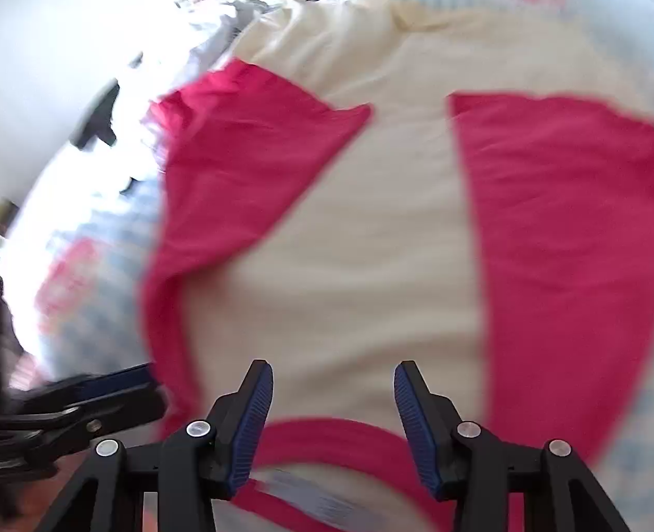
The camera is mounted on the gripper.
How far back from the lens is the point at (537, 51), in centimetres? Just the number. 27.9
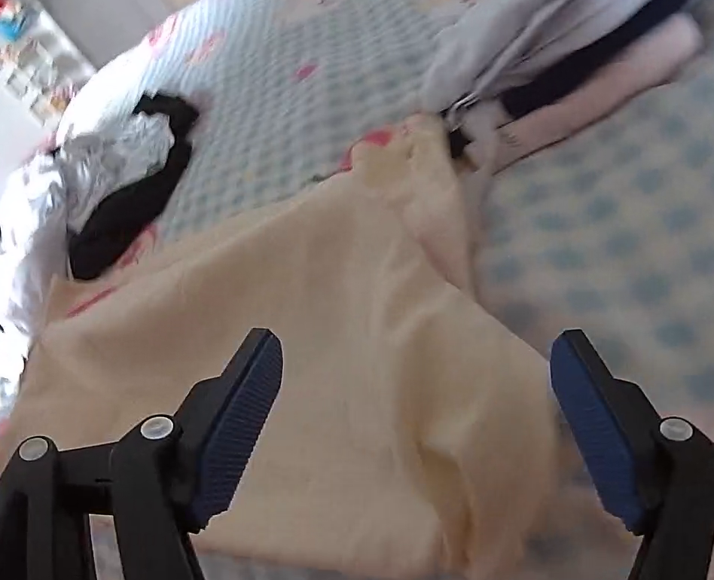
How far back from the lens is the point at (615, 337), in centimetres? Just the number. 18.2
